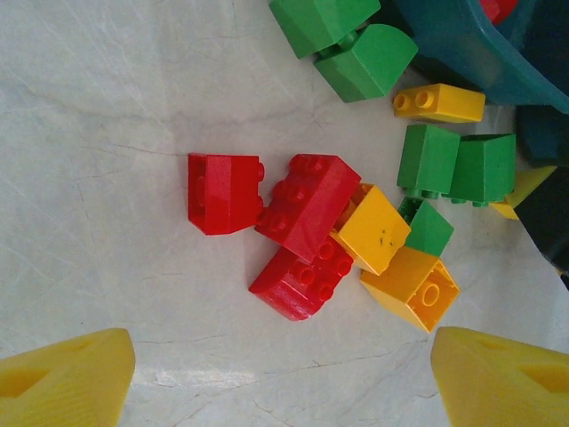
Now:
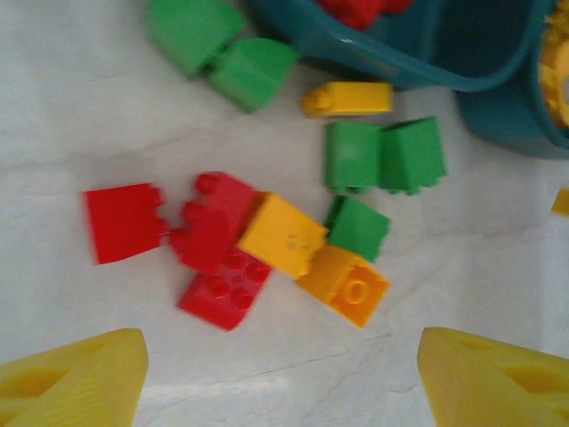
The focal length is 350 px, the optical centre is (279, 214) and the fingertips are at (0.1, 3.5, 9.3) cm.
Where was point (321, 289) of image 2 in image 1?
[399, 288]
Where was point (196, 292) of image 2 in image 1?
[283, 277]
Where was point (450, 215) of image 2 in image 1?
[493, 231]
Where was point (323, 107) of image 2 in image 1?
[424, 107]
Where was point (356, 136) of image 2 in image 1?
[441, 141]
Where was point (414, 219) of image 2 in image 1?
[465, 230]
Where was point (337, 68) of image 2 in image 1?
[436, 70]
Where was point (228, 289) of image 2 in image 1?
[312, 278]
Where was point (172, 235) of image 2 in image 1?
[265, 214]
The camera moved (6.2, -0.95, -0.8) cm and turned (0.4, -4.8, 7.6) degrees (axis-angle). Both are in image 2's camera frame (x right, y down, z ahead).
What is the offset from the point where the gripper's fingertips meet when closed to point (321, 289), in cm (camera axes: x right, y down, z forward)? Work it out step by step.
In image 1: (399, 288)
Lens distortion: small
Corrected for the turn = (399, 288) rotated by (-0.4, 4.8, -7.6) degrees = (442, 274)
Shift in x = 442 - 321 = 121 px
Pixels from centre = 442 - 279 = 163 px
Depth = (focal length * move right - pixels from centre * move ahead) / shift = (350 * 6.2 - 163 * (-0.8)) / 121 = (2170 - (-130.4)) / 121 = 2300.4 / 121 = 19.0 cm
Right of the camera = (x - centre x) * depth / focal length = (321 - 279) * 19.0 / 350 = 2.3 cm
Down from the camera = (y - centre y) * depth / focal length = (289 - 214) * 19.0 / 350 = 4.1 cm
From the fingertips = (right, down, depth) - fingertips = (2.3, 4.1, 19.0) - (0.1, 3.5, 9.3) = (2.2, 0.6, 9.7) cm
Is that point where the fingertips would close? no
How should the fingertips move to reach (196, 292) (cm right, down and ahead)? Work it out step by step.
In image 1: (283, 277)
Lens distortion: small
Corrected for the turn = (283, 277) rotated by (-0.4, 4.8, -7.6) degrees = (321, 277)
Shift in x = 321 - 196 = 125 px
Pixels from centre = 321 - 279 = 42 px
Depth = (focal length * move right - pixels from centre * move ahead) / shift = (350 * 6.2 - 42 * (-0.8)) / 125 = (2170 - (-33.6)) / 125 = 2203.6 / 125 = 17.6 cm
Right of the camera = (x - centre x) * depth / focal length = (196 - 279) * 17.6 / 350 = -4.2 cm
Down from the camera = (y - centre y) * depth / focal length = (292 - 214) * 17.6 / 350 = 3.9 cm
From the fingertips = (right, down, depth) - fingertips = (-4.2, 3.9, 17.6) - (0.1, 3.5, 9.3) = (-4.3, 0.4, 8.3) cm
Is that point where the fingertips would close? no
